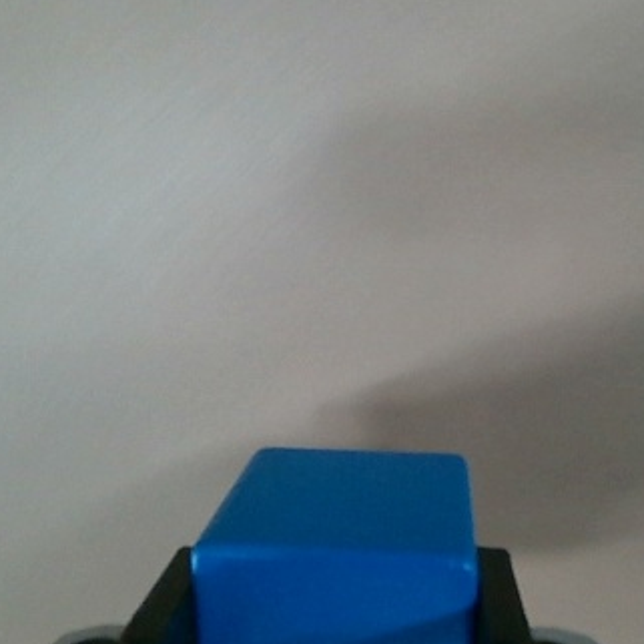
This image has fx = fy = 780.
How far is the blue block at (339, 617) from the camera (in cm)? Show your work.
True span ≈ 4.6 cm
Opposite edges: (197, 617), (472, 617)
Apparent span = 472 - 197 = 275 px
Depth = focal length * true span / apparent span = 780 * 4.6 / 275 = 13.0 cm
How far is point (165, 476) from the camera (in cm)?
23.2
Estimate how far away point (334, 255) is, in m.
0.213
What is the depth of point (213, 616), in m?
0.129
